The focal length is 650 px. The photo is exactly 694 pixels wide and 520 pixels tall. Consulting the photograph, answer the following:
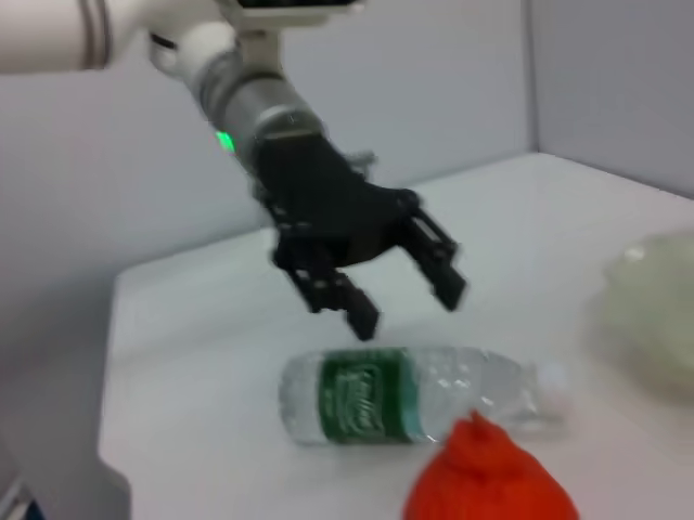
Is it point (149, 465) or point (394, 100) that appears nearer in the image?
point (149, 465)

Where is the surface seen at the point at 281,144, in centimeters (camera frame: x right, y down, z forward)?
(-4.4, -7.1, 39.9)

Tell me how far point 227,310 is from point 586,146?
496 millimetres

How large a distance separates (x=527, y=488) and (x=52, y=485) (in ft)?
2.684

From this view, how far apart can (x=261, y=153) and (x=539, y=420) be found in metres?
0.237

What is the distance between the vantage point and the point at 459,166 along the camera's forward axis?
92.6 centimetres

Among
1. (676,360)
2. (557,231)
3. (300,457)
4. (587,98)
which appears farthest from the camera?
(587,98)

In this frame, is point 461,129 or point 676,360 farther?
point 461,129

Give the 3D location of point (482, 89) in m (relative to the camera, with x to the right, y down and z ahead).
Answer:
(0.173, -0.233, 0.892)

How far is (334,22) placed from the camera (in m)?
0.810

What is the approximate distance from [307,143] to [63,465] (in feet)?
2.367

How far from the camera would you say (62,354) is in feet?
2.805

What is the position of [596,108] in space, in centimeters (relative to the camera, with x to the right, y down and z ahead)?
(29.0, -18.3, 79.1)

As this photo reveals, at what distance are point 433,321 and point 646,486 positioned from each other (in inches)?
9.22

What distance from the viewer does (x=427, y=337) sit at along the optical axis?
53.5cm

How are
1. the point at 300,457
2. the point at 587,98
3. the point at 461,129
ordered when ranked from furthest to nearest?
the point at 461,129, the point at 587,98, the point at 300,457

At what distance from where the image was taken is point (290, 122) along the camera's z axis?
0.408m

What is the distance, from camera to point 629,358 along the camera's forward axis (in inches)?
18.00

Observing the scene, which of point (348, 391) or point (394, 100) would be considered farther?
point (394, 100)

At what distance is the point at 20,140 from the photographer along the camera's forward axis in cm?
75.7

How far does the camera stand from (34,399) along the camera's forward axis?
865 millimetres

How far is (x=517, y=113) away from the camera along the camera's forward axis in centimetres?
91.9

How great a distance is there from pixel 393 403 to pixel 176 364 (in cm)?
25.6
